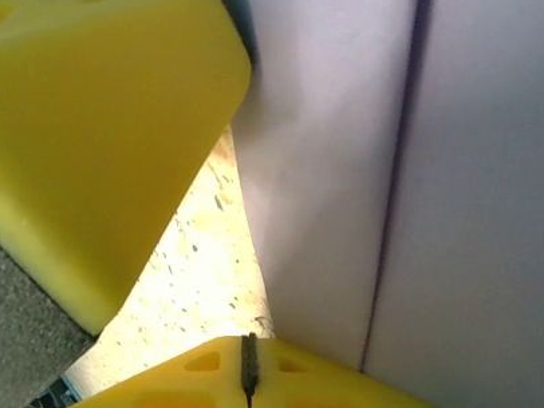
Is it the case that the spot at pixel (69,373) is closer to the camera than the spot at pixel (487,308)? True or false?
False.
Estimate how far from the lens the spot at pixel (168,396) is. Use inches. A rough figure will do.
3
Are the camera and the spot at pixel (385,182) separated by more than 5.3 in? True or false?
False.
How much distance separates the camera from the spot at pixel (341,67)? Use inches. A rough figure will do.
2
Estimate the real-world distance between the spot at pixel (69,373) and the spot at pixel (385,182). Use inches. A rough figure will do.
14
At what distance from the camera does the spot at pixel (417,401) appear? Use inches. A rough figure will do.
3
